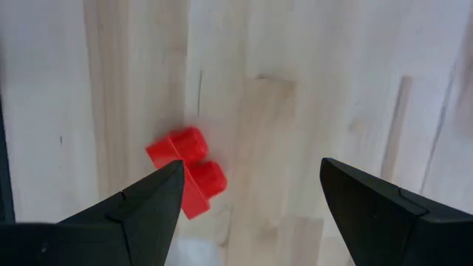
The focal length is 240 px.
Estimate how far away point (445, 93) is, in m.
0.204
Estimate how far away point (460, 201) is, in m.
0.228
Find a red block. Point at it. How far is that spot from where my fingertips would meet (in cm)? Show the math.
Where the fingertips would meet: pixel (258, 172), depth: about 10.9 cm
Red block: pixel (182, 146), depth: about 17.3 cm
Forward = object depth - fingertip depth = 17.3 - 10.9 = 6.4 cm
Right of the fingertips: about -4.8 cm
Down from the fingertips: about -0.8 cm
Total distance = sqrt(forward^2 + right^2 + down^2) = sqrt(6.4^2 + (-4.8)^2 + (-0.8)^2) = 8.0 cm
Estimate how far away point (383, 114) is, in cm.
20.4
